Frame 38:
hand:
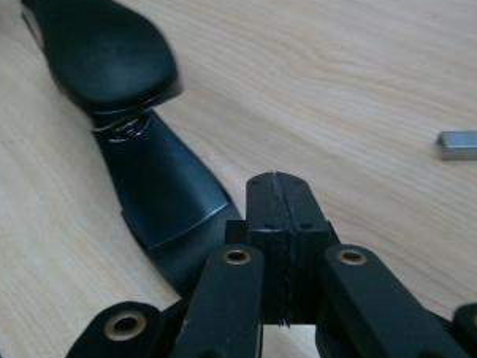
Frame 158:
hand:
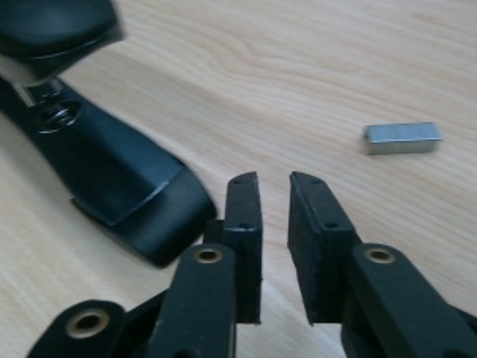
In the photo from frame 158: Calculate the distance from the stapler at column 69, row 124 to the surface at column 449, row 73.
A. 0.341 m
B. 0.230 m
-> B
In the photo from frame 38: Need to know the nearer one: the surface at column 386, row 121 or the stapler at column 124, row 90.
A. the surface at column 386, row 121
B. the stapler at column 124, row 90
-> B
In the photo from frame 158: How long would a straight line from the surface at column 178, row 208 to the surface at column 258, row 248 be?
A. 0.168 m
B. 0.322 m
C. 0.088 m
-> C
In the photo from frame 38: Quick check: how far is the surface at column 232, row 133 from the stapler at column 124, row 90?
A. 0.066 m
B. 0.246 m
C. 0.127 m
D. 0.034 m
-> C
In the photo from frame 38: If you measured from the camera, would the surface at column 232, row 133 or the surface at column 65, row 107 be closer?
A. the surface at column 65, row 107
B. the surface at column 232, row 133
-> B
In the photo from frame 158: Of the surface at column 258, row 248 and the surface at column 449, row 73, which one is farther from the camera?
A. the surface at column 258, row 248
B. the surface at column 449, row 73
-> B
